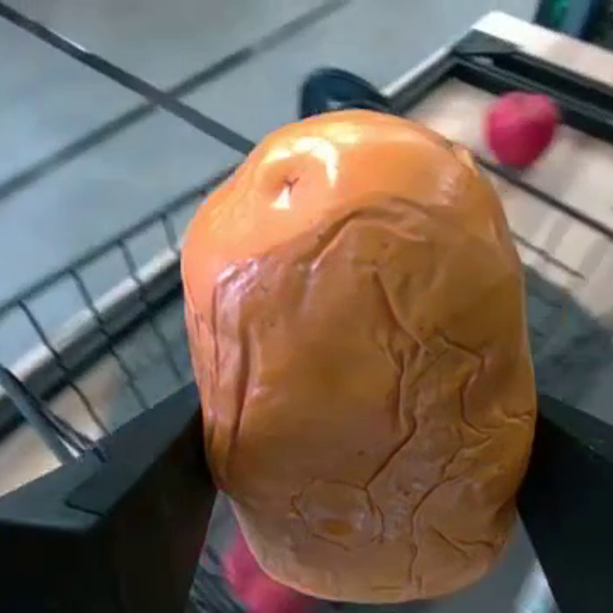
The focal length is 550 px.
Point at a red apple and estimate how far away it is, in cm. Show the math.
Position in the image: (523, 113)
Edge pixels: (507, 164), (530, 95)
Size in pixels = √((530 − 507)² + (164 − 95)²) = 73 px
Real size ≈ 6.3 cm
Depth = focal length × real size / size in pixels = 550 × 6.3 / 73 = 47.5 cm
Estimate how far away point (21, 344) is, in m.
1.35
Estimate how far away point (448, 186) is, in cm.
7.6
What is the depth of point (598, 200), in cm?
50.6
